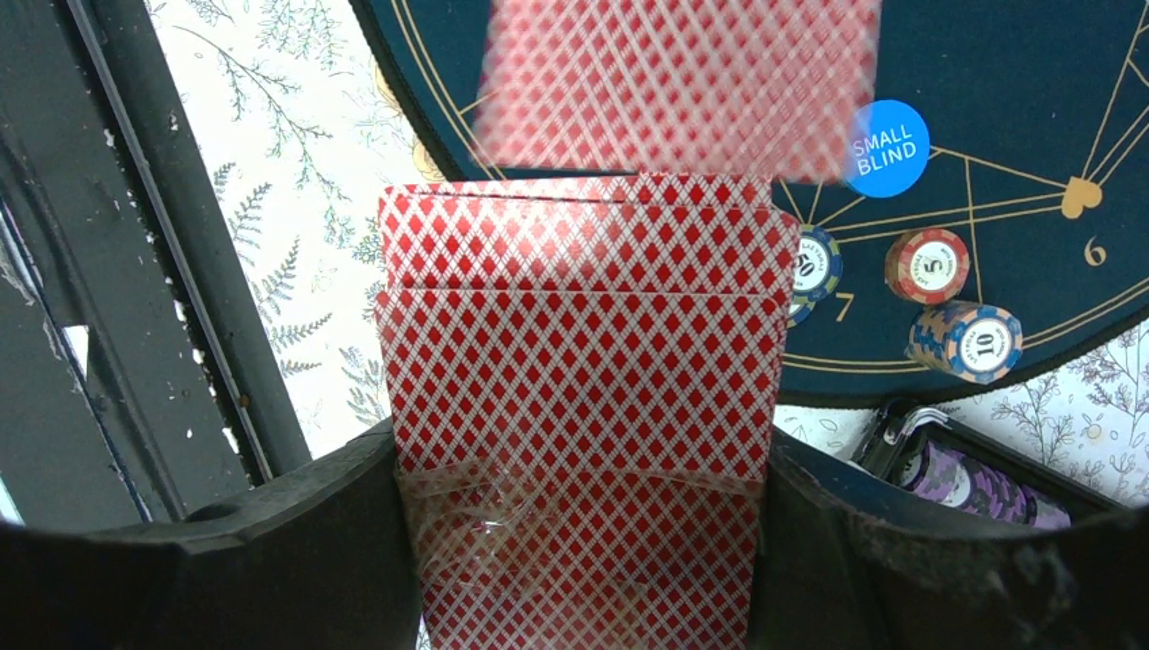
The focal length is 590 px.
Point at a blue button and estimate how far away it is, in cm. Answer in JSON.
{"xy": [892, 141], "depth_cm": 30.7}
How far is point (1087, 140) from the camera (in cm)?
31.9
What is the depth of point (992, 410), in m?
0.347
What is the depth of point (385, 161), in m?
0.299
